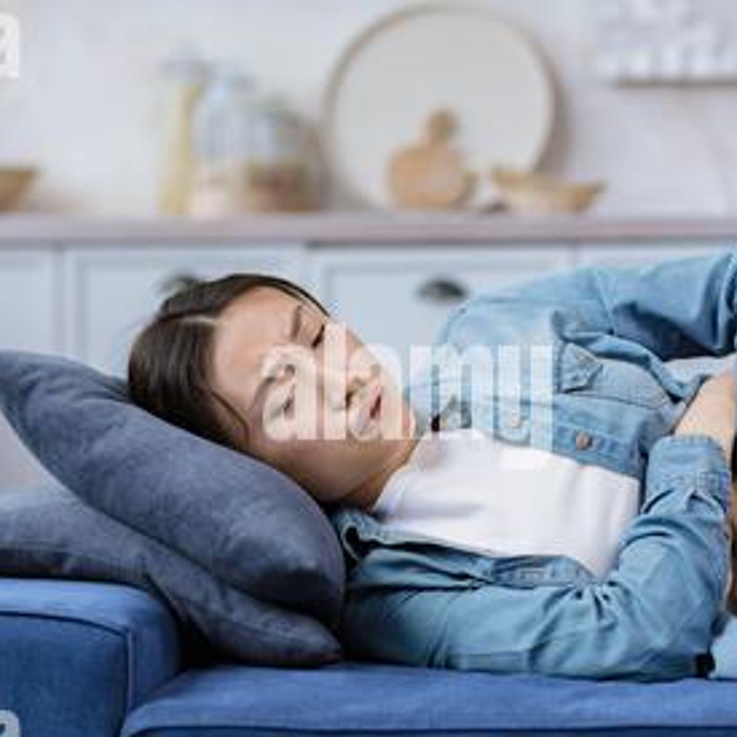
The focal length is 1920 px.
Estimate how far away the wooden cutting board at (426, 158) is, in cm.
392.8
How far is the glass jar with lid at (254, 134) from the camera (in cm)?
393.2
